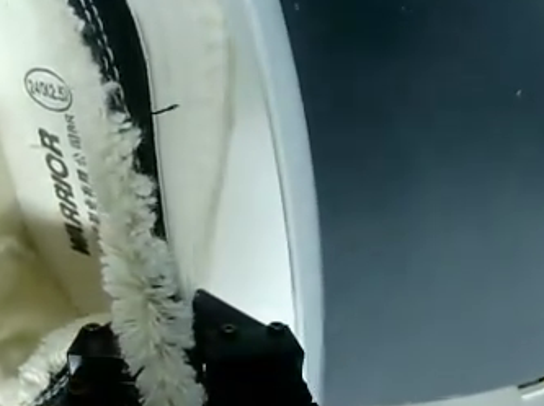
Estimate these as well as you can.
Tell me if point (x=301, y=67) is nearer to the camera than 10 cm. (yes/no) no
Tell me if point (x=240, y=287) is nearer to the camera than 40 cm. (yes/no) yes
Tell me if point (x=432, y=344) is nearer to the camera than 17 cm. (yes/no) no
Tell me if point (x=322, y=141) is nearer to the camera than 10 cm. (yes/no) no
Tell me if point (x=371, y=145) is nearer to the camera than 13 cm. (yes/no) no
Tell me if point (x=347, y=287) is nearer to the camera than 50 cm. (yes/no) yes
